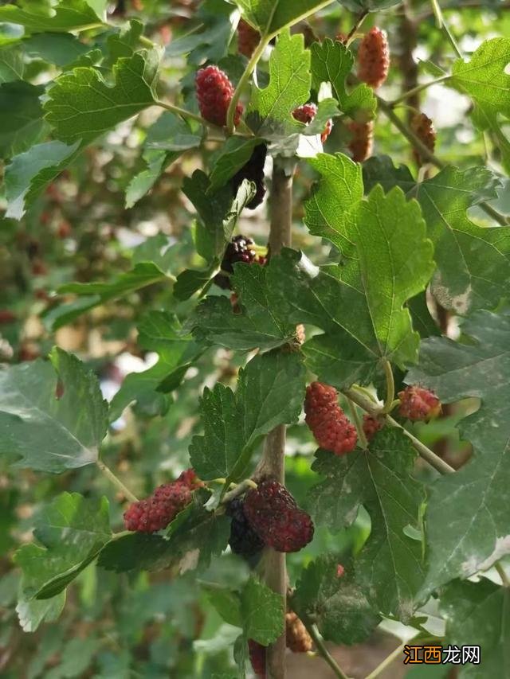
The green leaf at <386, 513> to the spot at <276, 460>, how far? (in inches) Number only. 1.9
Less than 9.7 in from the camera: is that where the ripening mulberry at <277, 517> is? Return a boolean. false
How far away does the green leaf at <386, 513> sit from the point where this was shot? (in inches) Number only. 14.1
Depth to the cluster of mulberry fruit at <162, 505>, please. (in inches) Number only. 14.7
I'd like the distance from the camera to the spot at <306, 273>. (in inches) Number only. 13.9
How far does the camera sit from the spot at <136, 84>? (in inches) Number only. 14.3
How far off is the spot at <276, 460> from whoever took this picture? (in inches) Number only. 15.4
